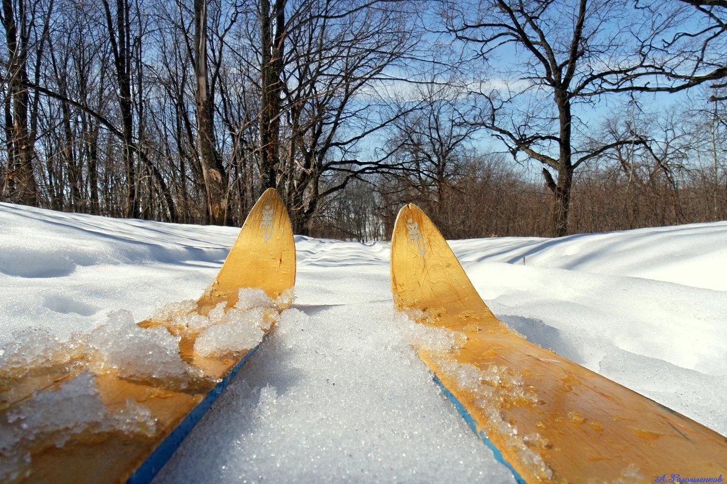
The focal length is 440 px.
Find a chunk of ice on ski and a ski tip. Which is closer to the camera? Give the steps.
Chunk of ice on ski: at (138, 351), depth ≈ 20.2 cm
Ski tip: at (431, 273), depth ≈ 37.0 cm
Compare the depths: 20.2 < 37.0
Answer: chunk of ice on ski
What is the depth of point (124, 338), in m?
0.203
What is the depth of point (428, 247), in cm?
39.2
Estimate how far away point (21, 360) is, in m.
0.189
